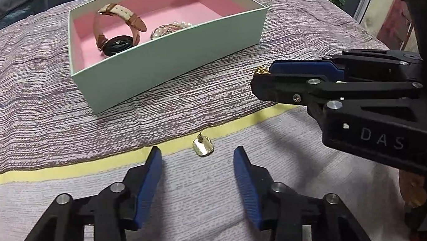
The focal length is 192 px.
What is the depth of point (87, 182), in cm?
11.2
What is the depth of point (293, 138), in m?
0.14
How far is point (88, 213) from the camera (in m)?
0.06
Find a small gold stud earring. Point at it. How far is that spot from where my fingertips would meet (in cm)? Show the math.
Where the fingertips would meet: pixel (196, 151), depth ≈ 13.1 cm
Small gold stud earring: pixel (203, 148), depth ≈ 13.4 cm
Forward = object depth - fingertip depth = 13.4 - 13.1 = 0.3 cm
Right of the fingertips ≈ 0.5 cm
Down from the fingertips ≈ -0.1 cm
Straight-line distance = sqrt(forward^2 + right^2 + down^2) = sqrt(0.3^2 + 0.5^2 + (-0.1)^2) = 0.6 cm
